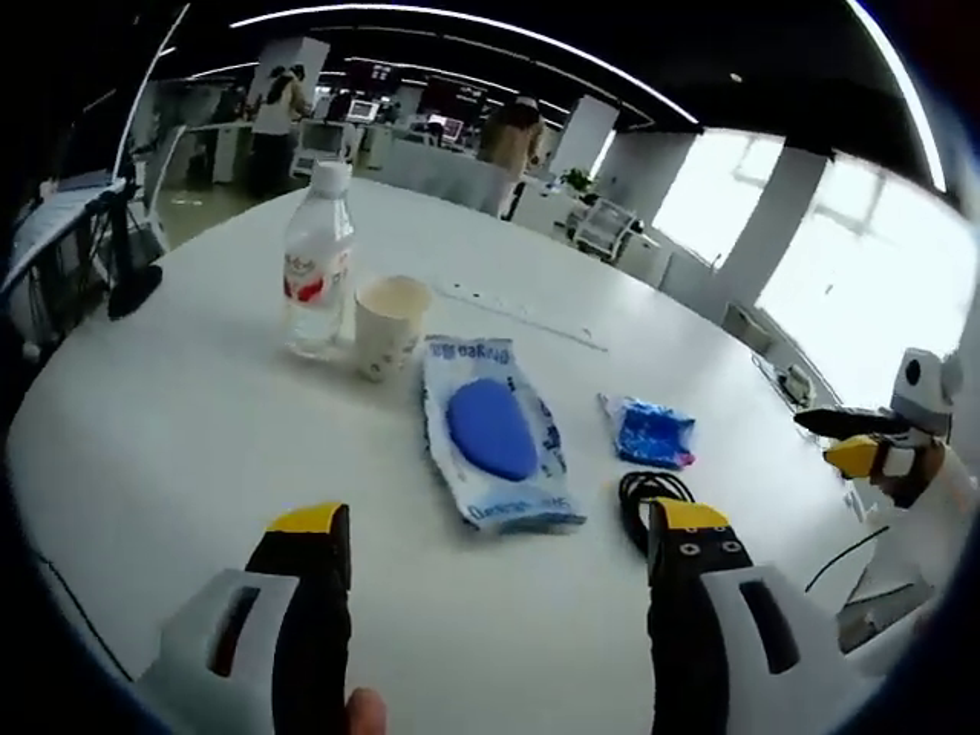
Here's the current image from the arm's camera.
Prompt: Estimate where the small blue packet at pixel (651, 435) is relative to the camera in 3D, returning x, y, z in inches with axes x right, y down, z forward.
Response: 7.4, 3.5, 14.3

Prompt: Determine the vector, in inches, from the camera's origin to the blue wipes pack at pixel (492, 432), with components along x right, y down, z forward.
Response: -0.3, 2.3, 10.9

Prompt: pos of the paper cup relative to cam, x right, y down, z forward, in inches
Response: -3.6, -2.0, 10.5

